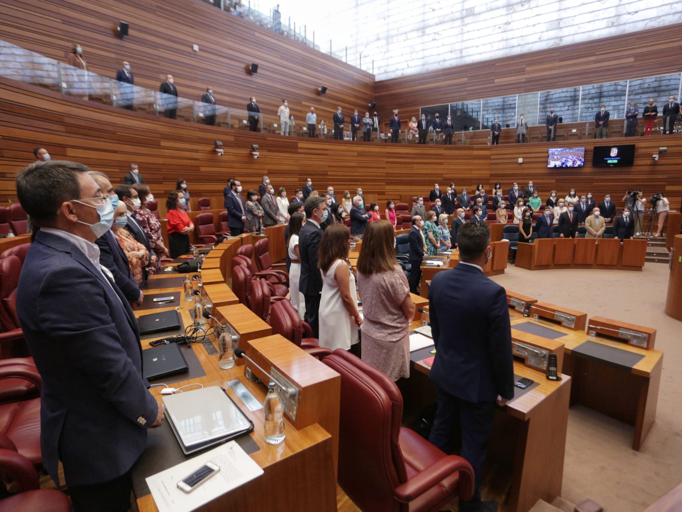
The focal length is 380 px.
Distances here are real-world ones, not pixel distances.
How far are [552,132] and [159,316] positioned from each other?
579 inches

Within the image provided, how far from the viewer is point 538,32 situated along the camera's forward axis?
1406cm

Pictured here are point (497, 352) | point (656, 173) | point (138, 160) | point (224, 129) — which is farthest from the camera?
point (656, 173)

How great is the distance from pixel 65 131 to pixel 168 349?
20.8 feet

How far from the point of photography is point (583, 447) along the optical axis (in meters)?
2.67

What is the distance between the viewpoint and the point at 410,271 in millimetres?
5892

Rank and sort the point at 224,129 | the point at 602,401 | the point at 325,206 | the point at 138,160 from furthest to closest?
the point at 224,129
the point at 138,160
the point at 325,206
the point at 602,401

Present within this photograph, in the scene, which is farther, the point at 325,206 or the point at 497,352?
the point at 325,206

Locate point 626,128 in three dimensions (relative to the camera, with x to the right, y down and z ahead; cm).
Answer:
(897, -402, 1222)

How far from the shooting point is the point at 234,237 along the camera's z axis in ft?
19.8

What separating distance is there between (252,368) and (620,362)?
7.70ft

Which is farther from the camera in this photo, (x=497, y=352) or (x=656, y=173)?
(x=656, y=173)

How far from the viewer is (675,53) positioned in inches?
467

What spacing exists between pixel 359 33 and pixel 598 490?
1927 cm

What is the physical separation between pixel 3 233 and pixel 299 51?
37.0 feet

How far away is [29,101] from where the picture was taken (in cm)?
575

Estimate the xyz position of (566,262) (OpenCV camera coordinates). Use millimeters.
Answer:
(5075, 143, 8720)

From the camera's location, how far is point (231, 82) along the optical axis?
11380mm

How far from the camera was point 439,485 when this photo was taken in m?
1.52

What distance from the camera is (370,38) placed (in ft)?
57.2

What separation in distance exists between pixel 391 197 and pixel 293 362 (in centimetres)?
1261

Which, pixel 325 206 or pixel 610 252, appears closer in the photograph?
pixel 325 206

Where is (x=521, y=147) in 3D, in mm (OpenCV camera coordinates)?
(6502, -3903, 13930)
